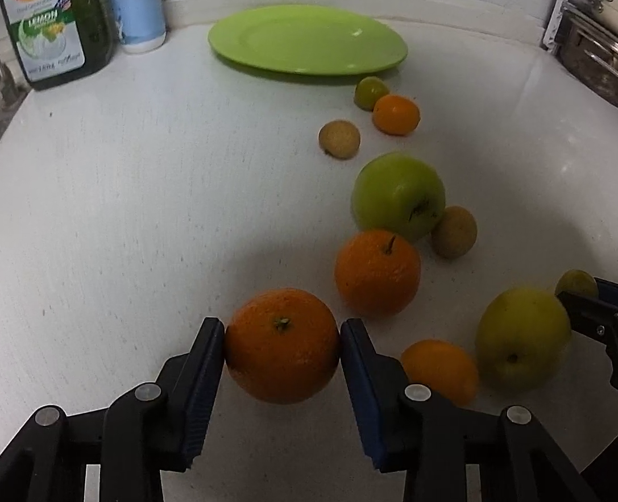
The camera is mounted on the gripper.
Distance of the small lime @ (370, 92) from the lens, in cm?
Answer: 26.1cm
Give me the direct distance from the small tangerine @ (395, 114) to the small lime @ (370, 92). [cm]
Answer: 3.7cm
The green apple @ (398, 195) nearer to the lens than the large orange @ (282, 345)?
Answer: Nope
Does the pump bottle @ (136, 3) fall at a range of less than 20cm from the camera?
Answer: Nope
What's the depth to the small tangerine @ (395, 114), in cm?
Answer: 24.1cm
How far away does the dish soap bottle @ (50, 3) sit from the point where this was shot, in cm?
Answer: 21.0cm
